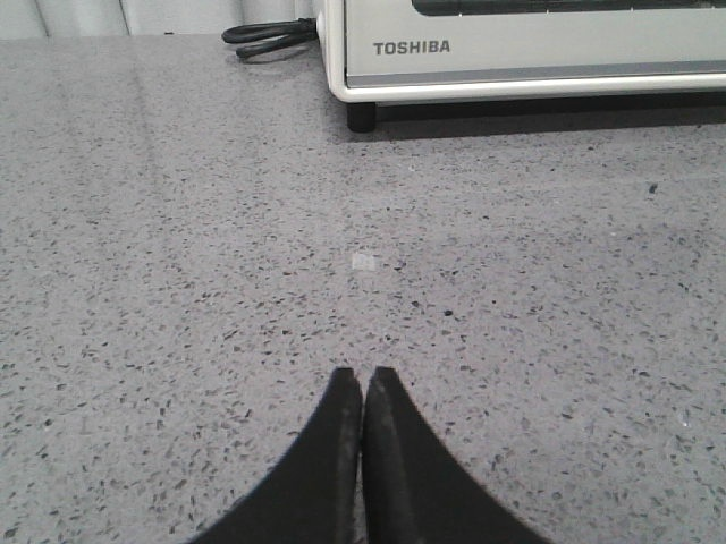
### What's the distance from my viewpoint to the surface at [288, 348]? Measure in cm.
About 19.1 centimetres

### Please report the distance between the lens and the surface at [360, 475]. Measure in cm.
About 9.8 centimetres

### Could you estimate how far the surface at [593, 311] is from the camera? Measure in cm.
About 20.1 centimetres

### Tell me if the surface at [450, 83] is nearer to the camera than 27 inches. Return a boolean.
True

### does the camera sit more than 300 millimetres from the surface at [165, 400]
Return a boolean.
False

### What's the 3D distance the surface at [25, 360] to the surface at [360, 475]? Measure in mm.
About 147 millimetres

